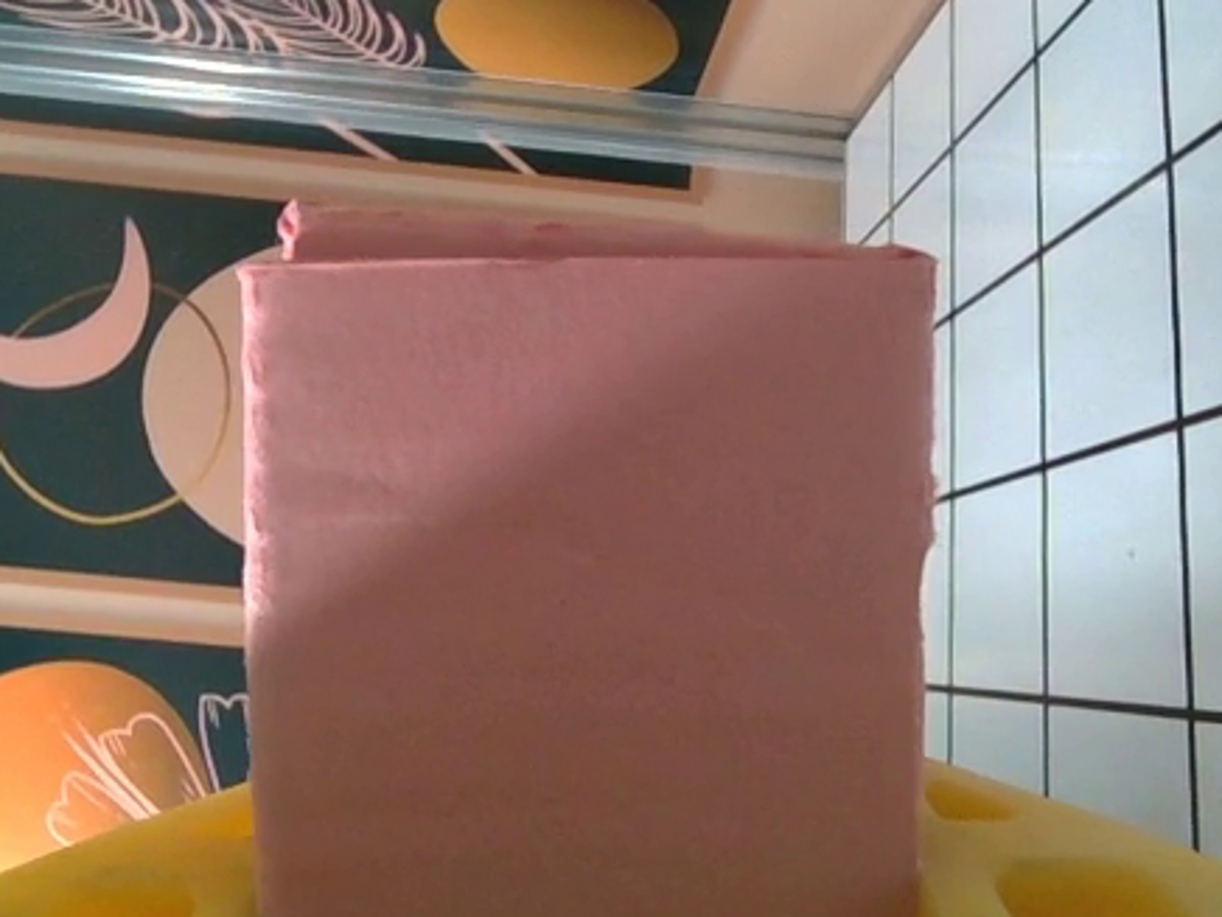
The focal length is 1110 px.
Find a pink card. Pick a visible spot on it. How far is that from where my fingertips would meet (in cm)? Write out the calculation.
Where the fingertips would meet: pixel (590, 818), depth ≈ 9.3 cm
Pink card: pixel (595, 511), depth ≈ 6.5 cm
Ahead = object depth - fingertip depth = 6.5 - 9.3 = -2.8 cm
Right of the fingertips ≈ 0.0 cm
Down from the fingertips ≈ -2.8 cm
Total distance = √(ahead² + right² + down²) = √((-2.8)² + 0.0² + (-2.8)²) = 4.0 cm
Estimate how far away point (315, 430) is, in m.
0.065
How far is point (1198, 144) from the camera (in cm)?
39.4
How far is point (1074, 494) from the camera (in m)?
0.459
